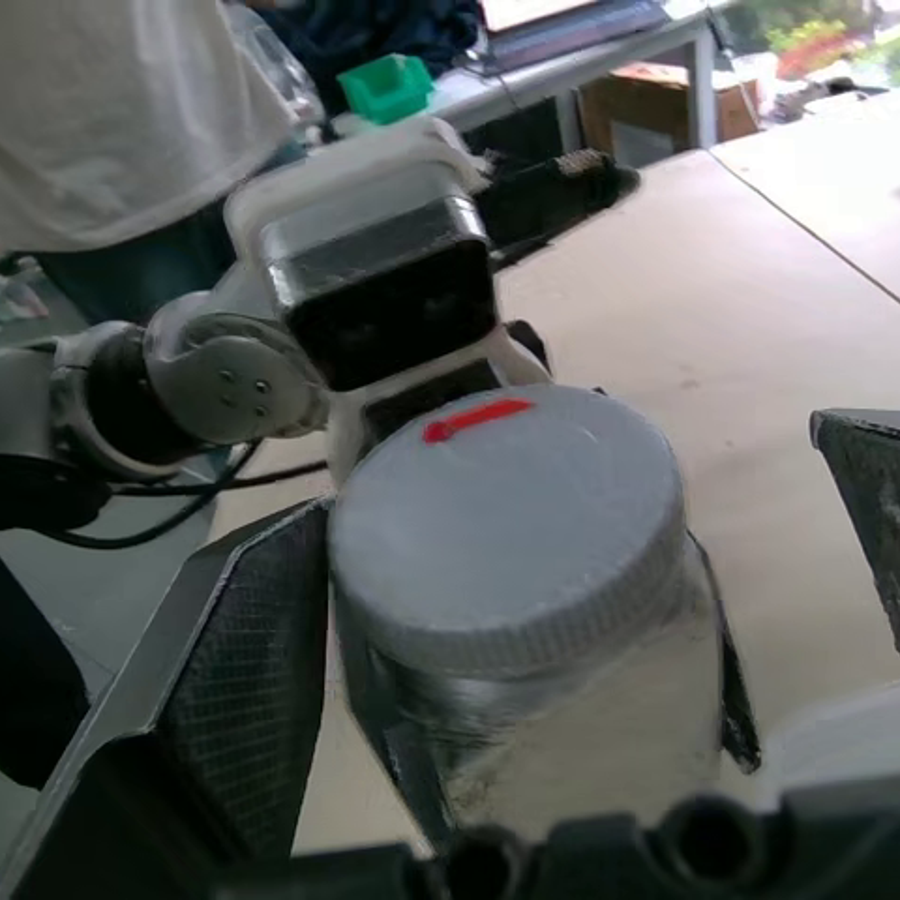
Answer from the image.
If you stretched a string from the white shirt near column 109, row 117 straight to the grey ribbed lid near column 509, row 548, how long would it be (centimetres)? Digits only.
107.4
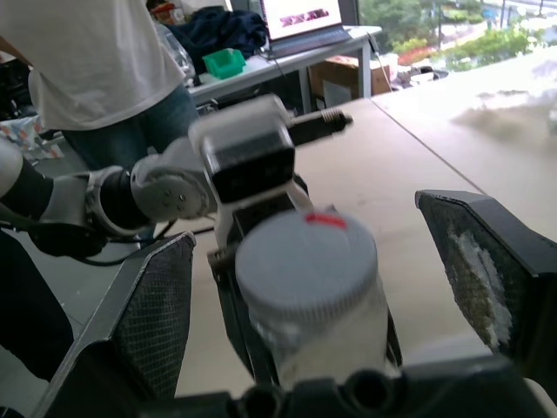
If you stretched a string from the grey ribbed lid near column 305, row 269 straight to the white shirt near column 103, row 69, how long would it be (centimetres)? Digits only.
107.0
